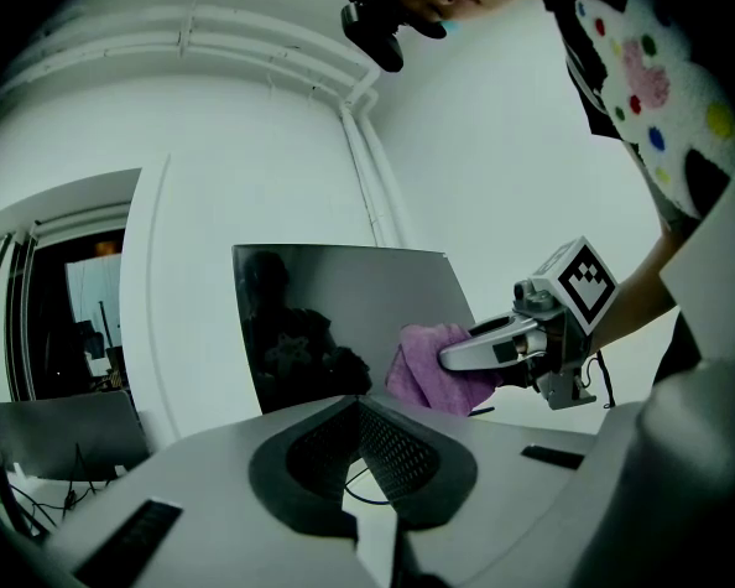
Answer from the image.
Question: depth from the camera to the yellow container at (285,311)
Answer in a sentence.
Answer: I don't see a yellow container.

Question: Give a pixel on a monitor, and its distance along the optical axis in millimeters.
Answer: (339,321), 304 millimetres

